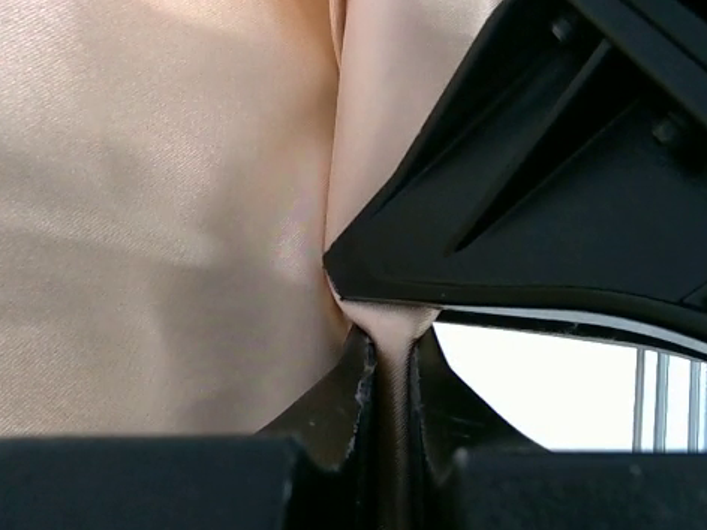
<question>Distance of the surface at (x=265, y=131) from the lens in millimetres?</question>
<answer>143 millimetres</answer>
<question>The surface at (x=220, y=26) is how far from the surface at (x=48, y=229) in millimetres?</question>
<answer>60 millimetres</answer>
<question>Distance of the surface at (x=48, y=229) from the lens in millimetres?</question>
<answer>117 millimetres</answer>
